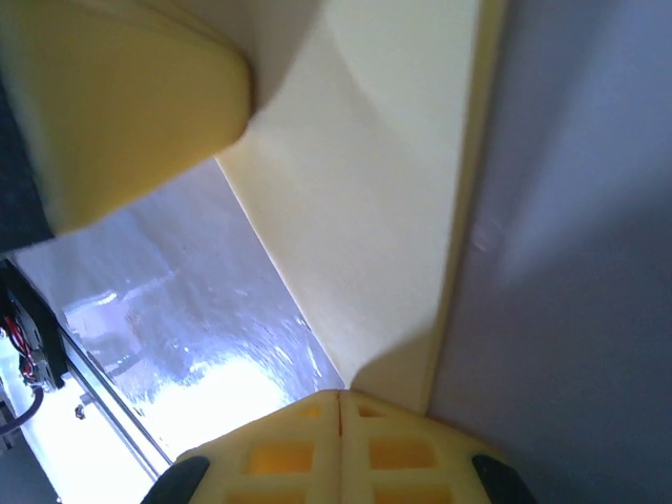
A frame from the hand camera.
distance point (x=527, y=340) and point (x=539, y=486)
Give it in centimeters. Use a full sentence.
As the crow flies, point (x=527, y=340) to point (x=539, y=486) is 2.7 cm.
Give me the range from the camera to point (x=400, y=224). Give it in centimeters. Use a full sentence.
Point (x=400, y=224) is at a depth of 6.8 cm.
Judging from the image, how far is point (x=159, y=141) from point (x=400, y=224) in centimeters? Use a full sentence.
Going straight from point (x=159, y=141) to point (x=400, y=224) covers 4.2 cm.
Tell me: point (x=374, y=147) or point (x=219, y=186), which is nearer the camera? Use a full sentence.
Depth-wise, of point (x=374, y=147) and point (x=219, y=186), the nearer is point (x=374, y=147).
Along the viewing direction, how far away is point (x=159, y=141) in centimeters? Use a full sentence.
The distance from the camera to point (x=159, y=141) comes out to 6.7 cm.
